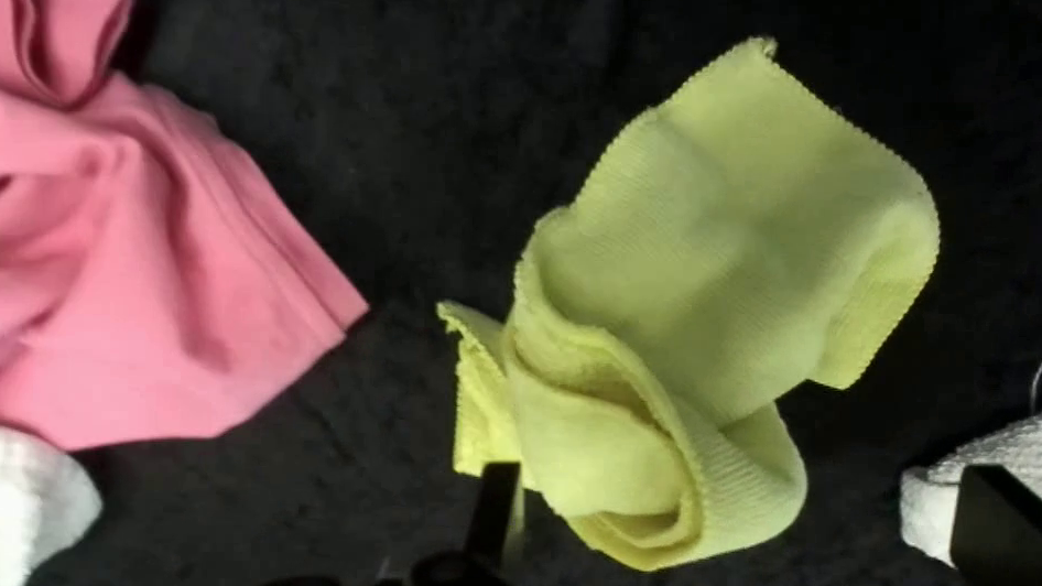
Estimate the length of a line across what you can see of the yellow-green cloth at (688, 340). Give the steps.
Real span ≈ 10.5 cm
Opposite edges: (562, 207), (802, 460)
Span in pixels = √((802 - 562)² + (460 - 207)²) = 349 px
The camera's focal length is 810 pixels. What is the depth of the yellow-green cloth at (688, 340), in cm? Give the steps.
Distance from the camera = focal length × real span / span in pixels = 810 × 10.5 / 349 = 24.4 cm
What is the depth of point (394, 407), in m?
0.308
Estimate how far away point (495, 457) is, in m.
0.304
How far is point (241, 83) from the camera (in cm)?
26.3
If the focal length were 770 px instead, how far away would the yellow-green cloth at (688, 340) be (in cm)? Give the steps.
Distance from the camera = focal length × real span / span in pixels = 770 × 10.5 / 349 = 23.2 cm
